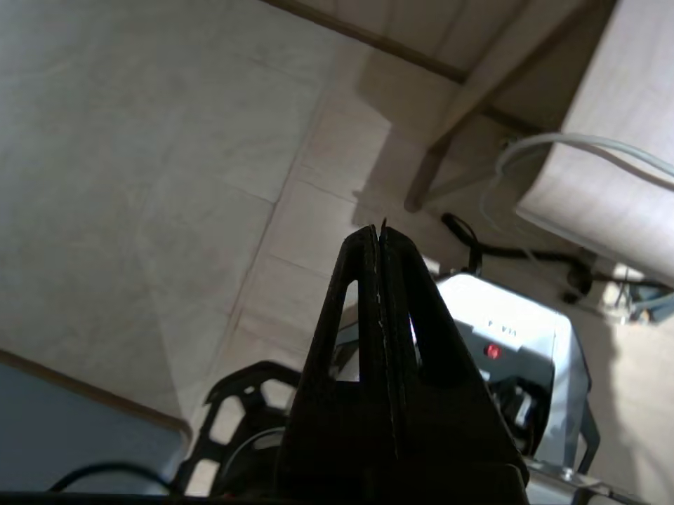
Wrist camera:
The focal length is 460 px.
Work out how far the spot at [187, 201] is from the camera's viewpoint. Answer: The depth of the spot at [187, 201] is 109.3 centimetres.
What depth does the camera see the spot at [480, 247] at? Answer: The range from the camera to the spot at [480, 247] is 108.3 centimetres.
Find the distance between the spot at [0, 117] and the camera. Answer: The range from the camera to the spot at [0, 117] is 109.8 centimetres.
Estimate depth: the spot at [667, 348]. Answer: Measured from the camera, the spot at [667, 348] is 110.5 centimetres away.
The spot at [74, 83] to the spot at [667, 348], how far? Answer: The distance from the spot at [74, 83] to the spot at [667, 348] is 158.0 centimetres.
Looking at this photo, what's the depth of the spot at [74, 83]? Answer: The distance between the lens and the spot at [74, 83] is 108.1 centimetres.
